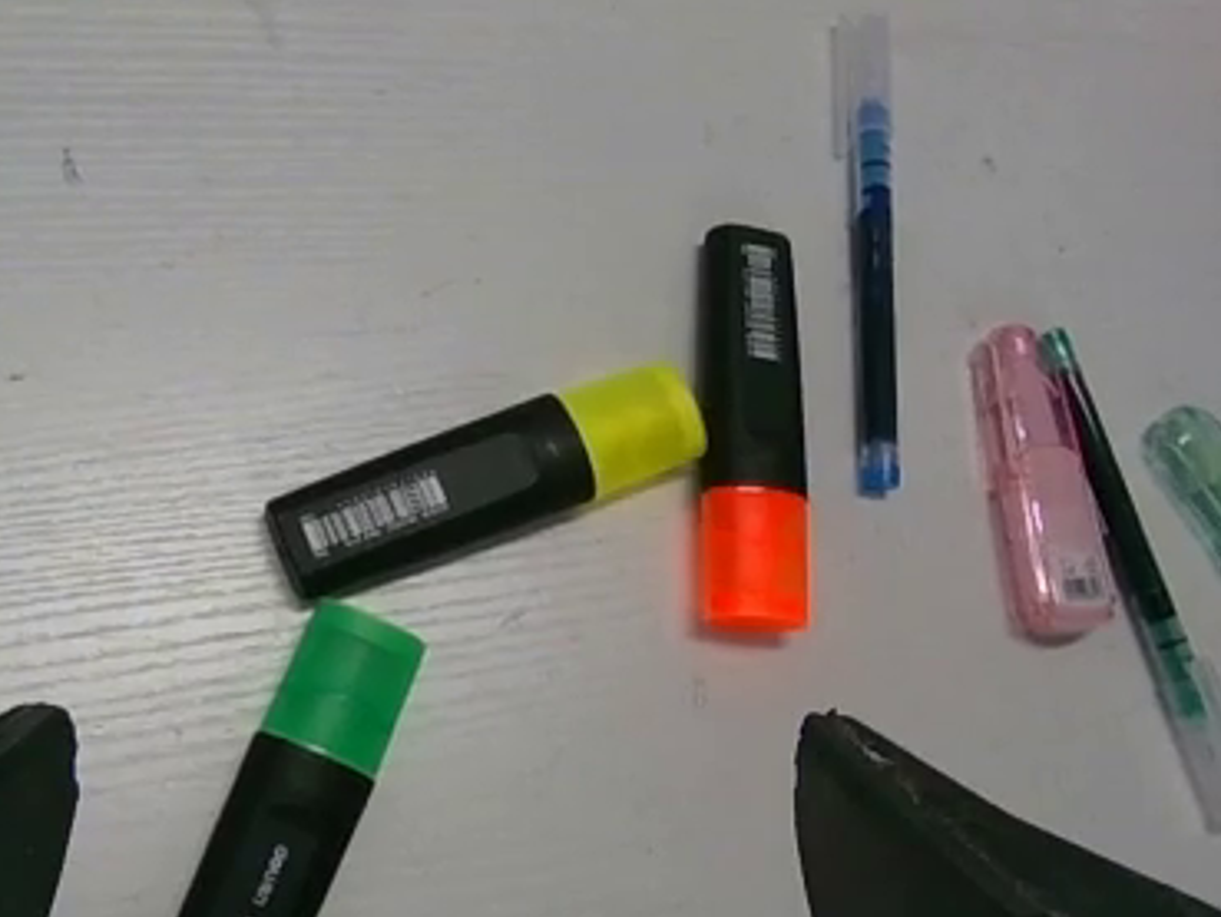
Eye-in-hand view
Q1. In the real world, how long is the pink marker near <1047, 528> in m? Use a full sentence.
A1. Measured along its longest side, the pink marker near <1047, 528> is about 0.086 m.

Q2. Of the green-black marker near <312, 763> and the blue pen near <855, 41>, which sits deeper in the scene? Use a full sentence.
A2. Measured from the camera, the farther of the green-black marker near <312, 763> and the blue pen near <855, 41> is the blue pen.

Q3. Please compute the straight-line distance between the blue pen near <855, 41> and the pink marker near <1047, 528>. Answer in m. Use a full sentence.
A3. Going straight from the blue pen near <855, 41> to the pink marker near <1047, 528> covers 0.150 m.

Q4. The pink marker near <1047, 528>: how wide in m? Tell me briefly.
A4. Edge to edge, the pink marker near <1047, 528> spans 0.025 m.

